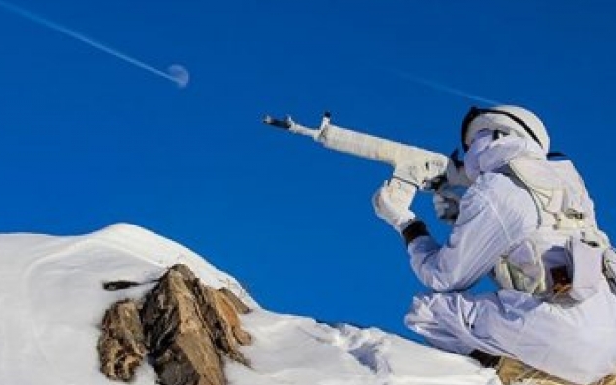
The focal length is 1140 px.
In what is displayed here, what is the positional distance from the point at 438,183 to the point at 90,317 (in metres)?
4.58

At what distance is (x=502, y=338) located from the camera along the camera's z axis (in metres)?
9.71

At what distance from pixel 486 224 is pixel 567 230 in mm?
733

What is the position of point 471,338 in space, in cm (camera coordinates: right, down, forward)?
(143, 127, 989)

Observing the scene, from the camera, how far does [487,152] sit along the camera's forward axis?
1068 cm

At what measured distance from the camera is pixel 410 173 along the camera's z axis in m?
11.7

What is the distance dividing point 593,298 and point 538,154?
1.61 m

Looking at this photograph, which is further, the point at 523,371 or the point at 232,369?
the point at 523,371

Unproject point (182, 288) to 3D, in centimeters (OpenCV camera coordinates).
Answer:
(-94, 72, 853)

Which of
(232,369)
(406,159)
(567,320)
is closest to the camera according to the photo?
(232,369)

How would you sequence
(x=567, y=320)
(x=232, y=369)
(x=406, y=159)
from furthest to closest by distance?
(x=406, y=159) > (x=567, y=320) > (x=232, y=369)

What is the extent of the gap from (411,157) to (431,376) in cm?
381

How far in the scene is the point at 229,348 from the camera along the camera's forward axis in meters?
8.41

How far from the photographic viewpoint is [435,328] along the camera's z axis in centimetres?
1024

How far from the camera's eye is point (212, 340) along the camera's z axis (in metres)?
8.38

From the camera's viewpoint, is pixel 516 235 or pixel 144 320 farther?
pixel 516 235

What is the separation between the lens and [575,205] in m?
10.3

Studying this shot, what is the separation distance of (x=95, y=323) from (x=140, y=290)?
546mm

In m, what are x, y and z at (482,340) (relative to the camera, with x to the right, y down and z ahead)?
(1.52, 1.28, 9.84)

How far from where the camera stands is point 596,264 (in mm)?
9755

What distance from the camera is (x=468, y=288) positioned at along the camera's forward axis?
1032 cm

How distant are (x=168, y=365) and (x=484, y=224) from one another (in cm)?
352
